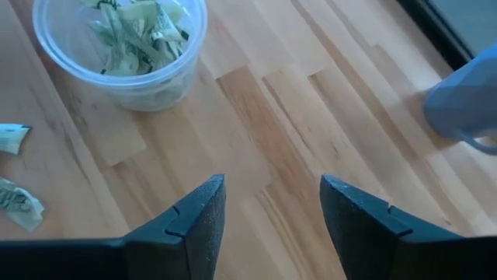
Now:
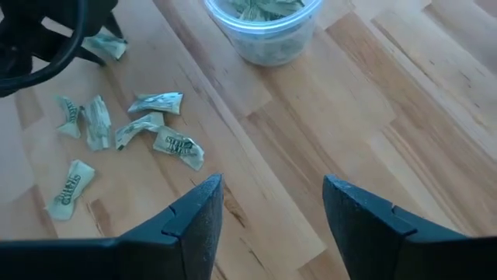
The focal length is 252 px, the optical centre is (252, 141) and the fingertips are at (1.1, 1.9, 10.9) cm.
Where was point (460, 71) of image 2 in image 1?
[331, 142]
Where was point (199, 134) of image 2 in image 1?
[43, 183]
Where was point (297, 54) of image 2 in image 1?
[174, 103]
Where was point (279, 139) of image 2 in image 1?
[147, 196]
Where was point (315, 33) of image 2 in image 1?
[204, 80]
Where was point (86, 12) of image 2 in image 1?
out of view
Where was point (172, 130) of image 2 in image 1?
[0, 177]
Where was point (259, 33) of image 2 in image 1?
[126, 88]
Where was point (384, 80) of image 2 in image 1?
[265, 141]
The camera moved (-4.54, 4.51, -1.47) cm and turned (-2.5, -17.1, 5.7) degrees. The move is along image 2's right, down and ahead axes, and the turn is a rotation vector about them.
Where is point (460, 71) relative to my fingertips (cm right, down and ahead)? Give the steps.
In image 1: (331, 142)
Lens distortion: small
Corrected for the turn = (331, 142) rotated by (2.5, 17.1, -5.7) degrees = (424, 117)
Parallax in y = 117 - 71 = 46 px
Pixels from centre = 117 - 141 = -24 px
Depth = (focal length * move down - pixels from centre * move ahead) / parallax = (252 * 4.51 - (-24) * (-1.47)) / 46 = (1136.52 - 35.28) / 46 = 1101.24 / 46 = 23.9 cm
Right of the camera ~ 20.0 cm
Down from the camera ~ -6.6 cm
Offset = (right, down, depth) - fingertips = (20.0, -6.6, 23.9) - (1.1, 1.9, 10.9) = (18.9, -8.5, 13.0) cm
If I closed now, would that point be between the fingertips? no
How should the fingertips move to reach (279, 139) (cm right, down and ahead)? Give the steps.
In image 1: (147, 196)
Lens distortion: small
Corrected for the turn = (147, 196) rotated by (2.5, 17.1, -5.7) degrees = (233, 187)
Parallax in y = 187 - 139 = 48 px
Pixels from centre = 187 - 141 = 46 px
Depth = (focal length * move down - pixels from centre * move ahead) / parallax = (252 * 4.51 - 46 * (-1.47)) / 48 = (1136.52 - (-67.62)) / 48 = 1204.14 / 48 = 25.1 cm
Right of the camera = (x - centre x) * depth / focal length = (279 - 252) * 25.1 / 252 = 2.7 cm
Down from the camera = (y - centre y) * depth / focal length = (139 - 141) * 25.1 / 252 = -0.2 cm
Offset = (right, down, depth) - fingertips = (2.7, -0.2, 25.1) - (1.1, 1.9, 10.9) = (1.6, -2.1, 14.2) cm
If I closed now, would that point be between the fingertips? no
